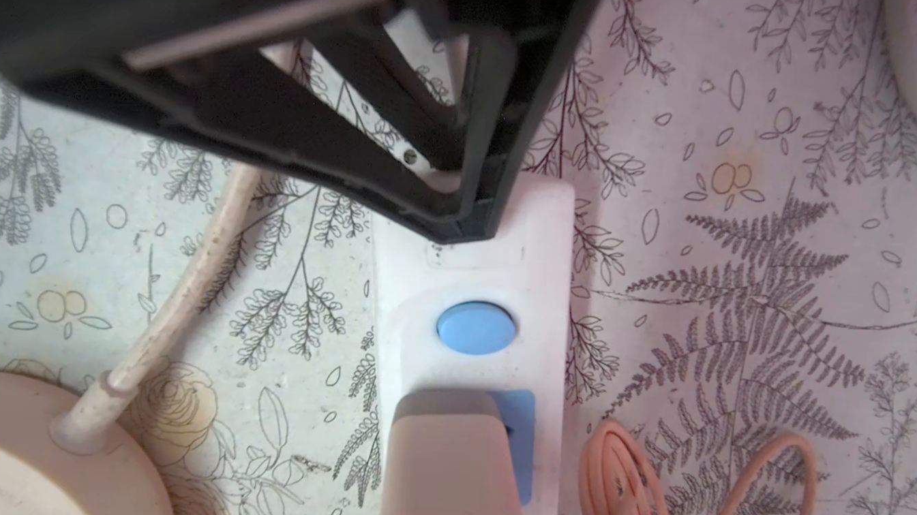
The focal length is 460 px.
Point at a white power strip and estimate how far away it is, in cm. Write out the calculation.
Pixel: (507, 272)
Opposite edges: (378, 351), (564, 359)
Apparent size = sqrt((564 - 378)^2 + (359 - 351)^2) = 186 px
True size: about 4.8 cm
Depth = focal length * true size / apparent size = 460 * 4.8 / 186 = 11.9 cm
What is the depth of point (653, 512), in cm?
17.1
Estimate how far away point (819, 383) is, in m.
0.168
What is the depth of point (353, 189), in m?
0.086
